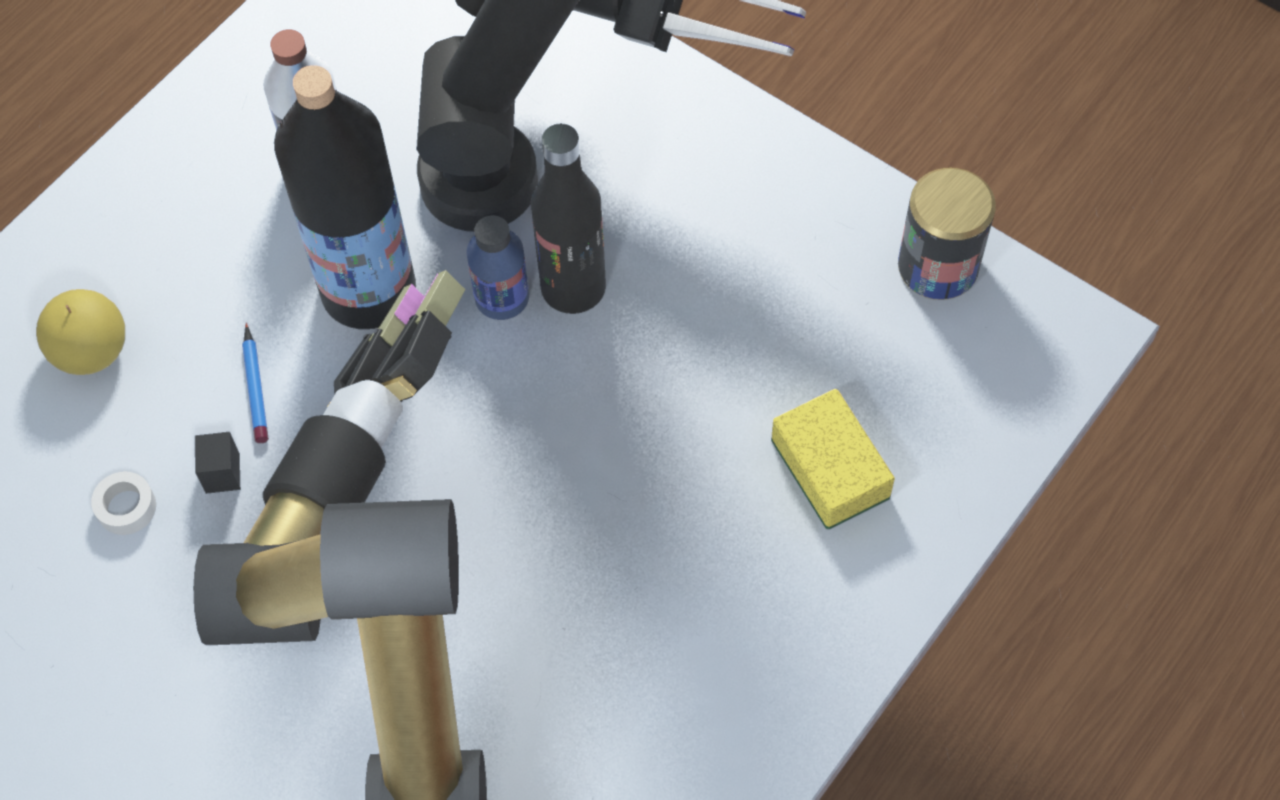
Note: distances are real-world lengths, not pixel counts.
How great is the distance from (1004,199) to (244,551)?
148.1 centimetres

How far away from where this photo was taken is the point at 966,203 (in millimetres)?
1677

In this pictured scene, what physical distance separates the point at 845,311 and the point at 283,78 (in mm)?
538

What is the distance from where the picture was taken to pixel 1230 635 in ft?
7.53

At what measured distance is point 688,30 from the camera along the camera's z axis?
164.0cm

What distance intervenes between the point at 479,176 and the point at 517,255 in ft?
0.36

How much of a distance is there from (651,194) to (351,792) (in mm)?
618

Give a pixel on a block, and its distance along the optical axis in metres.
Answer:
[217,462], 1.648 metres

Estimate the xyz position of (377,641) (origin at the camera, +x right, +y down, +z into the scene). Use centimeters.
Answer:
(-16.5, 15.2, 122.1)

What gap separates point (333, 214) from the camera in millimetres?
1585

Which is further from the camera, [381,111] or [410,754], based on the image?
[381,111]

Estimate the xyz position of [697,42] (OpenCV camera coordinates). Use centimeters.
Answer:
(8.0, -49.8, 270.7)

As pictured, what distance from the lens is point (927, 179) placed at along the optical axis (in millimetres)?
1689

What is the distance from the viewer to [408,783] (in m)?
1.30

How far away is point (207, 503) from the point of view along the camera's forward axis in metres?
1.68

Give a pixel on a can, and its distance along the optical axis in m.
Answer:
[945, 233], 1.664 m

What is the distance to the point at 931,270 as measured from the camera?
5.627ft

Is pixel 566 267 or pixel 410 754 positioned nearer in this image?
pixel 410 754

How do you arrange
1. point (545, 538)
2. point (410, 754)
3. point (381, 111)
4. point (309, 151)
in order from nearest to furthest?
point (410, 754) → point (309, 151) → point (545, 538) → point (381, 111)
